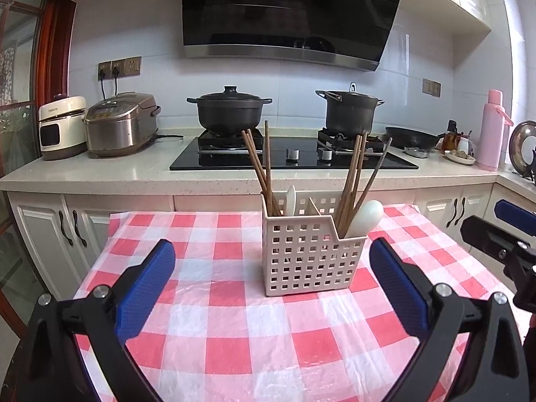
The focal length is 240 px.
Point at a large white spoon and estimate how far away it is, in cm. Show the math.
Location: (365, 218)
Edges: (356, 237), (378, 200)
Apparent span = sqrt((378 - 356)^2 + (237 - 200)^2) = 43 px
Actual span: about 5.9 cm
Distance from the camera = focal length * actual span / apparent span = 240 * 5.9 / 43 = 32.9 cm
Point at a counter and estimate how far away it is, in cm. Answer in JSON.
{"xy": [120, 168], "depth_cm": 58.8}
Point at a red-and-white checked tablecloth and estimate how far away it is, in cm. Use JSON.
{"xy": [235, 337], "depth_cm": 25.5}
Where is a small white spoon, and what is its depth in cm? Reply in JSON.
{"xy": [291, 199], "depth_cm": 33.1}
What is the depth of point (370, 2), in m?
0.738
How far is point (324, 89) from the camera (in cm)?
109.6
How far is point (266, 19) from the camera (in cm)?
79.7
